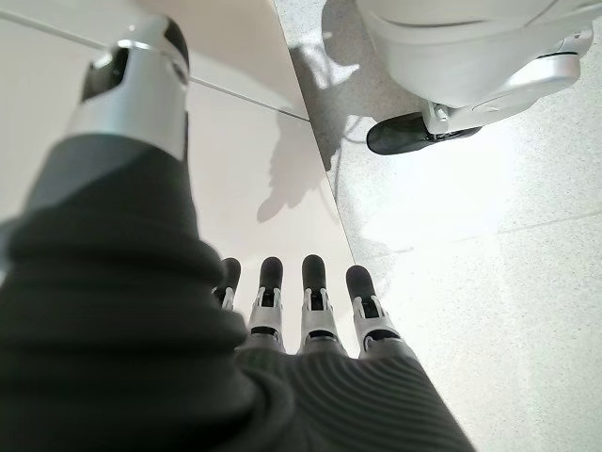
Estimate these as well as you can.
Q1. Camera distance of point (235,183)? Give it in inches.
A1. around 9.3 inches

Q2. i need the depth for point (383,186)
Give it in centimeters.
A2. around 60.4 centimeters

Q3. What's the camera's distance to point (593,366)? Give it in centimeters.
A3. around 54.8 centimeters

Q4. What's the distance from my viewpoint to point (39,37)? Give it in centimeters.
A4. around 12.4 centimeters

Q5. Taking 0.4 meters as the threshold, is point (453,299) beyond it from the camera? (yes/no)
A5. yes

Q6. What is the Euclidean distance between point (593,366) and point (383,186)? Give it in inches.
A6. around 19.3 inches

